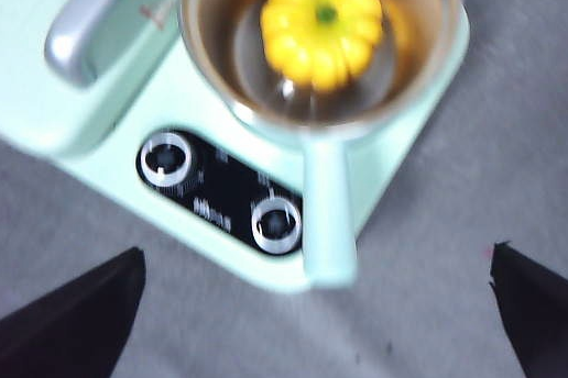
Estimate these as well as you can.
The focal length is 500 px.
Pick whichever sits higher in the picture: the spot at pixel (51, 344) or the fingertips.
The fingertips.
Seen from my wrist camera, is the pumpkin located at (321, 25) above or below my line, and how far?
Up: 0.029 meters.
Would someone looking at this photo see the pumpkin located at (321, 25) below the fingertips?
No.
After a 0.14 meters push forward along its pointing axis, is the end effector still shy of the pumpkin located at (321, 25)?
Yes.
